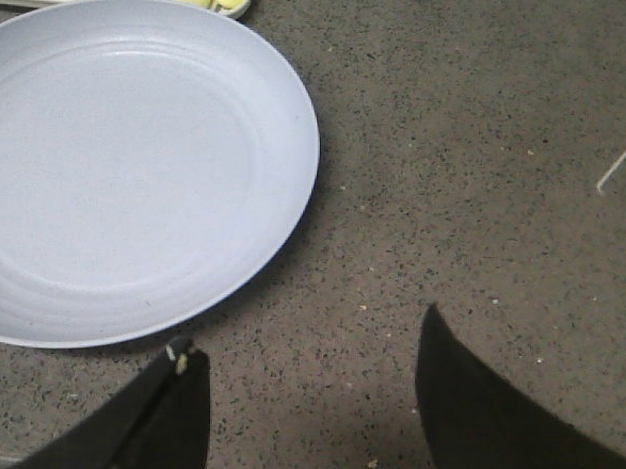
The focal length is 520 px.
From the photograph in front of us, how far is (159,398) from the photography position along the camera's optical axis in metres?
0.086

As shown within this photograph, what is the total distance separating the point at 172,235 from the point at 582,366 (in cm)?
21.7

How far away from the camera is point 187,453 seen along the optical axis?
98mm

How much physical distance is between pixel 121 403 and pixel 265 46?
0.877ft

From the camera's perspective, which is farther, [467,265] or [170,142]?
[170,142]

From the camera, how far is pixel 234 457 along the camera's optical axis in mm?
230

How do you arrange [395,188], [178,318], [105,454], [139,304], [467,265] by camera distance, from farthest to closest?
[395,188]
[467,265]
[139,304]
[178,318]
[105,454]

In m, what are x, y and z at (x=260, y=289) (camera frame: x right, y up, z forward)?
(-0.027, -0.028, 0.271)

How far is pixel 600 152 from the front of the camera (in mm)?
329

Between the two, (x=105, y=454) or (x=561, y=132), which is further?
(x=561, y=132)

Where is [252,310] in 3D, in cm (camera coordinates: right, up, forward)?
(-3.1, -3.8, 26.5)

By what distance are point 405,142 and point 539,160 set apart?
0.081m

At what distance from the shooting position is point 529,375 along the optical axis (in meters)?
0.258

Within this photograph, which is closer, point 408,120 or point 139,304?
point 139,304

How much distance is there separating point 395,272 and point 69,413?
170 millimetres

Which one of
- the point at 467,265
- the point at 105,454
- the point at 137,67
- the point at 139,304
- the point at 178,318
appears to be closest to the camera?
the point at 105,454

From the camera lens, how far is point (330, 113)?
0.332 m

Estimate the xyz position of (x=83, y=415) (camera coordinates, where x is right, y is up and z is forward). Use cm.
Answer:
(-10.3, -8.1, 23.6)

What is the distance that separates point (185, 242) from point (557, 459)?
233 millimetres

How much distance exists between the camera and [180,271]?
0.879 feet

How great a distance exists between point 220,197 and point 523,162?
0.182m

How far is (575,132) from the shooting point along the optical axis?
0.336m

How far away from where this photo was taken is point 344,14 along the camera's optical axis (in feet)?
1.242
